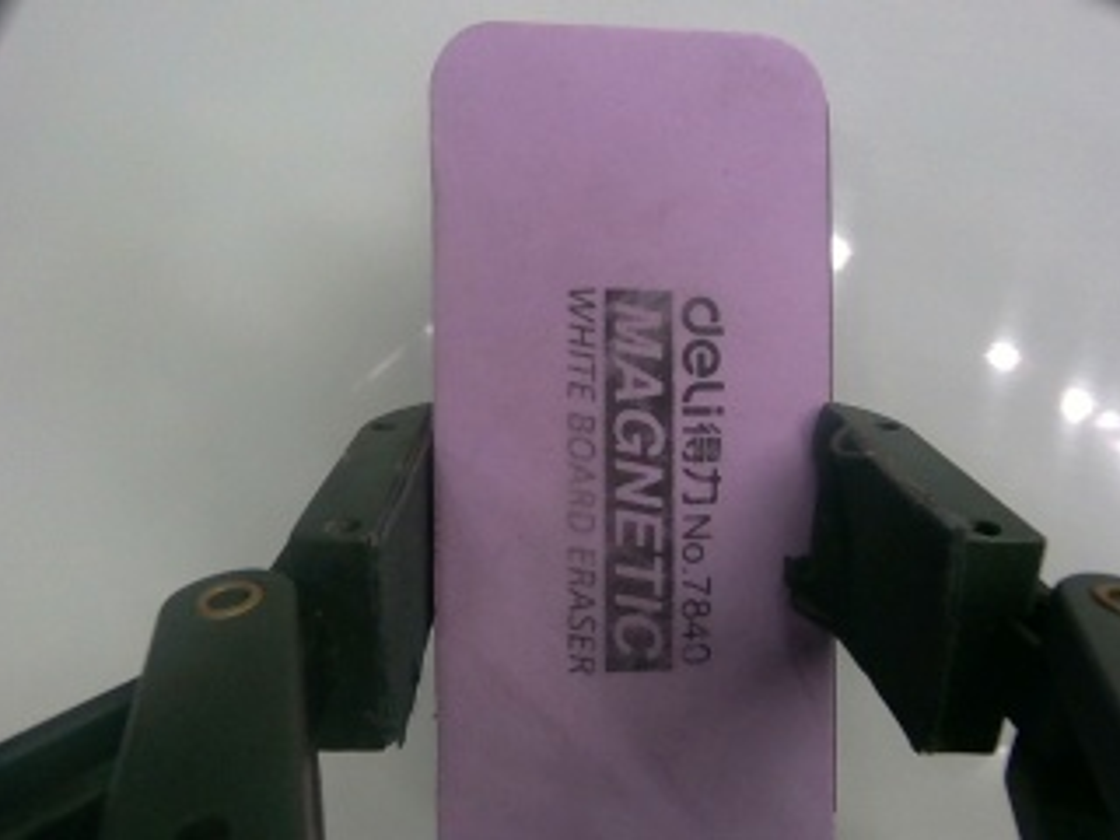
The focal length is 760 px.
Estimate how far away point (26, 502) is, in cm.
26.5
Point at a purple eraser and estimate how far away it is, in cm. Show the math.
Location: (628, 141)
Edge pixels: (435, 433), (810, 431)
Apparent size = √((810 − 435)² + (433 − 431)²) = 375 px
Real size ≈ 4.3 cm
Distance = focal length × real size / apparent size = 760 × 4.3 / 375 = 8.7 cm
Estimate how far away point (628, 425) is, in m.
0.087
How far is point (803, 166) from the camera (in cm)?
8.8
